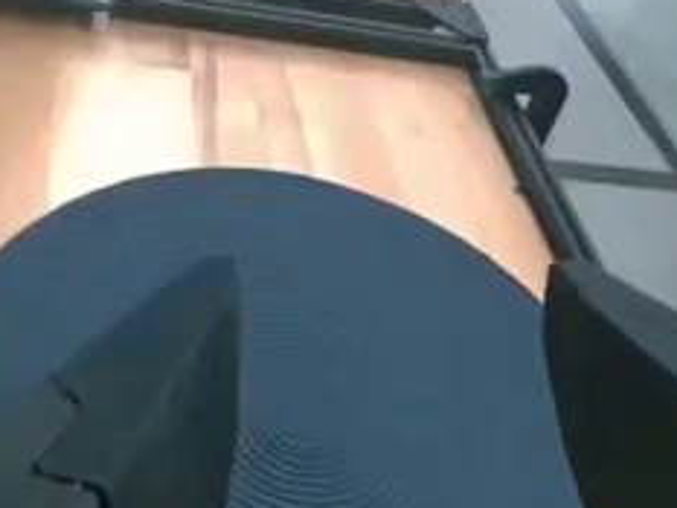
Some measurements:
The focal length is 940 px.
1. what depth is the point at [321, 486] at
18.6 in
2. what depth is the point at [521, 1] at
121.0 in
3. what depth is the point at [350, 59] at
30.1 in
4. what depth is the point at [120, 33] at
27.5 in
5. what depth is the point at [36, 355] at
18.7 in
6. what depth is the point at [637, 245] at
89.8 in
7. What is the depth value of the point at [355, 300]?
22.3 in
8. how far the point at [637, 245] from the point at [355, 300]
72.9 in
